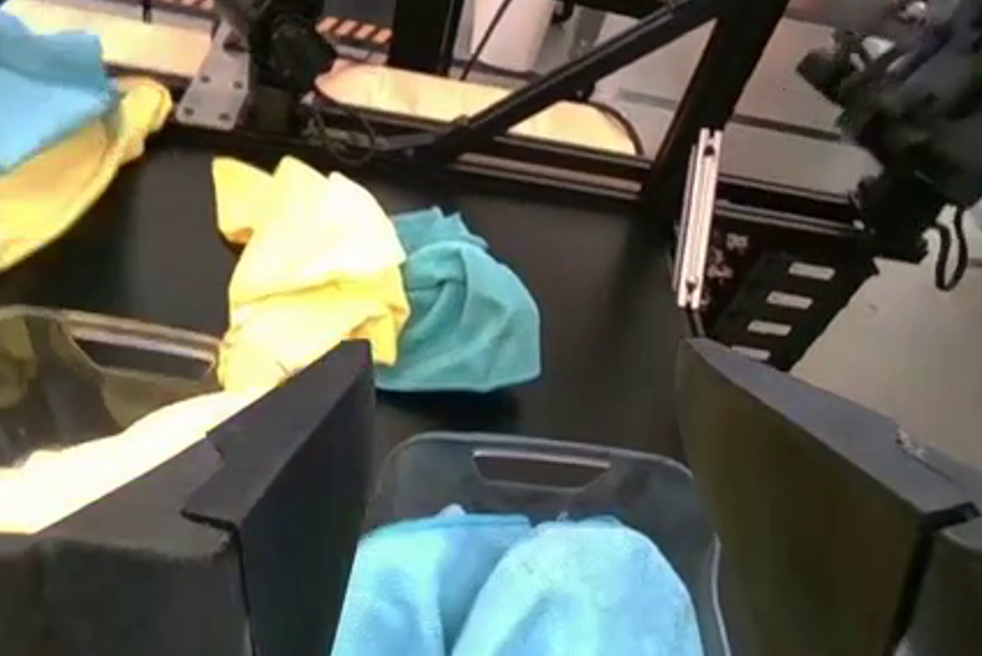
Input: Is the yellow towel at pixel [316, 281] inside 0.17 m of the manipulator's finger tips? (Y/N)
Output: N
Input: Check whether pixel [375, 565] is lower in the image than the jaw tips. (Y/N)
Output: Y
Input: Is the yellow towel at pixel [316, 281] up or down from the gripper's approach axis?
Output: down
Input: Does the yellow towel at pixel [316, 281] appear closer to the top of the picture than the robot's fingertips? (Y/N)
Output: Y
